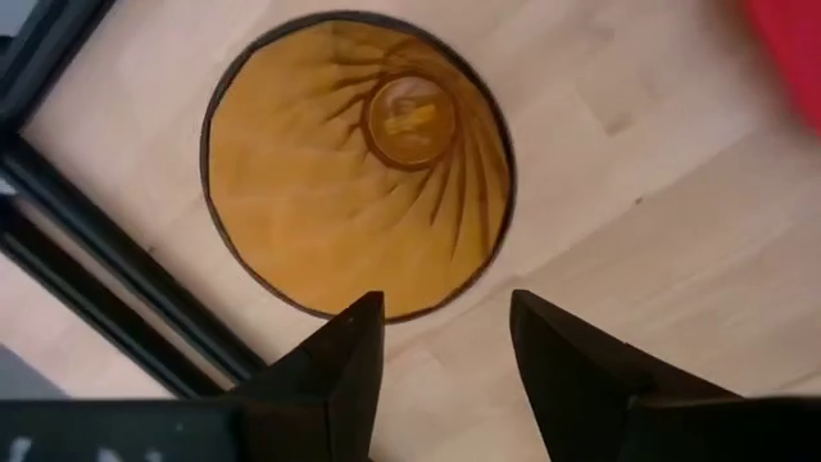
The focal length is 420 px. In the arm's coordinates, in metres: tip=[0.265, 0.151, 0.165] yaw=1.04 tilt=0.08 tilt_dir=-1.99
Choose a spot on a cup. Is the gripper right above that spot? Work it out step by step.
Cup: at (359, 167)
Spot straight below the gripper: (451, 181)
Offset right in the image ~ -0.053 m
Offset up in the image ~ 0.008 m
Image right, in the arm's axes = (cos(yaw), sin(yaw)) = (cos(1.04), sin(1.04)) = (0.506, 0.862)
Image up, in the arm's axes = (-sin(yaw), cos(yaw)) = (-0.862, 0.506)
Move = offset right * image right + offset up * image up = -0.053 * (0.506, 0.862) + 0.008 * (-0.862, 0.506) = (-0.034, -0.042) m
Target = tip + move = (0.265, 0.151) + (-0.034, -0.042) = (0.231, 0.109) m
Distance to move = sqrt((-0.034)**2 + (-0.042)**2) = 0.054 m
Lined up (within 0.02 m)? 0.054 >= 0.02, so no
